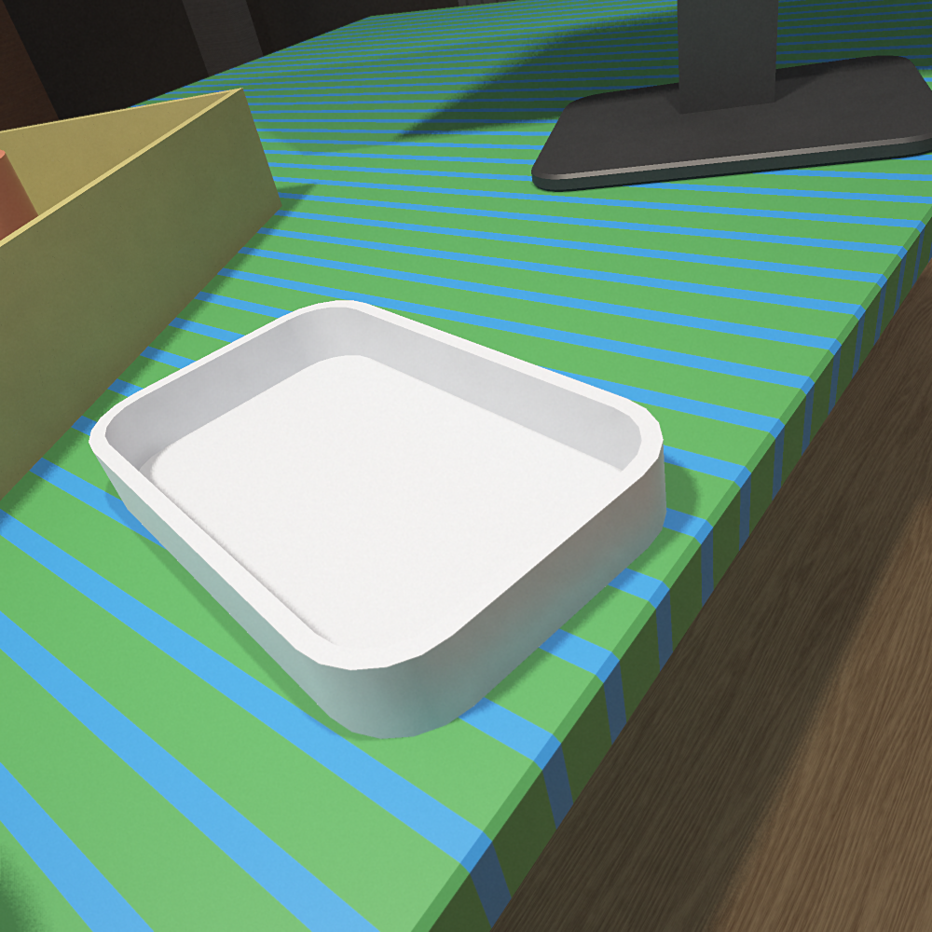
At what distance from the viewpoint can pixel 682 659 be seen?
3.120 ft

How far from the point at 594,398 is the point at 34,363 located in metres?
0.23

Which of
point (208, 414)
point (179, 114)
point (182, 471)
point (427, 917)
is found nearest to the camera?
point (427, 917)

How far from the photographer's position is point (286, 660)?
19.7cm

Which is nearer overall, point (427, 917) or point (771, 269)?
point (427, 917)

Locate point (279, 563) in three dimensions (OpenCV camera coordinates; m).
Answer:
(-0.056, 0.029, 0.238)

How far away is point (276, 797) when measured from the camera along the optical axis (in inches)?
7.04

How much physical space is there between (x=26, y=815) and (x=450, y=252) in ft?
1.03

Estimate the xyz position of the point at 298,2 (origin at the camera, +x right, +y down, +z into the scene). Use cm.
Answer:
(-70.6, -195.8, 332.9)

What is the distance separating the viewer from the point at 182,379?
0.983ft

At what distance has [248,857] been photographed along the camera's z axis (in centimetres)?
16.9

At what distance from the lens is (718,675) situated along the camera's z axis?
92.4 cm

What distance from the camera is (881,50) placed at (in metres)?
0.55

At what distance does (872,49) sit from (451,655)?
58.7 cm

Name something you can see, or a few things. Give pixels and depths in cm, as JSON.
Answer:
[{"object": "tray", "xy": [388, 503], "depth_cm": 25.1}]

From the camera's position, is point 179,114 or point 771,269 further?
point 179,114

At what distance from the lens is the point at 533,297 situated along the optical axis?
353mm

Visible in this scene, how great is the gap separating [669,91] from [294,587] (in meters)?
0.46
